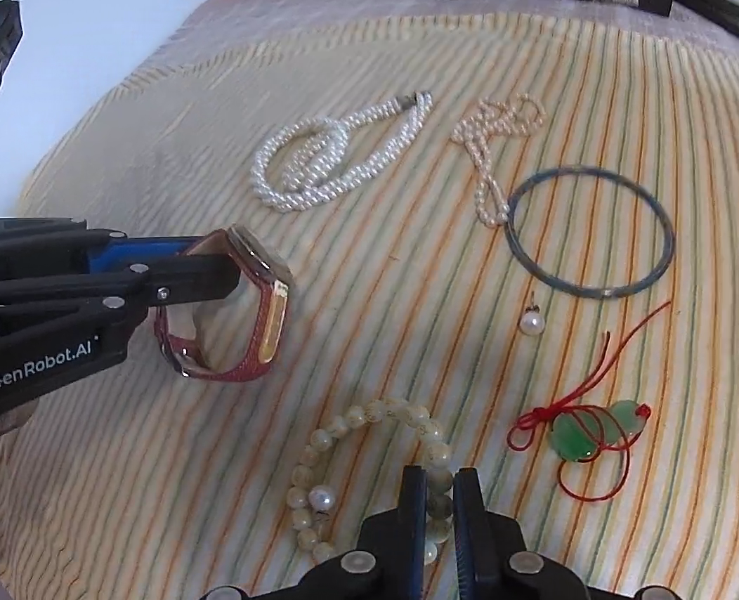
depth reading for the surface at [626, 100] ... 19.4 cm
the surface at [338, 323] behind the surface at [527, 489] (depth) ... 5.0 cm
estimated depth of the surface at [219, 450] ... 15.3 cm
range the surface at [527, 489] to the surface at [219, 450] ... 11.3 cm
distance camera to the surface at [395, 396] ... 14.4 cm
the surface at [682, 542] z-depth ... 9.0 cm
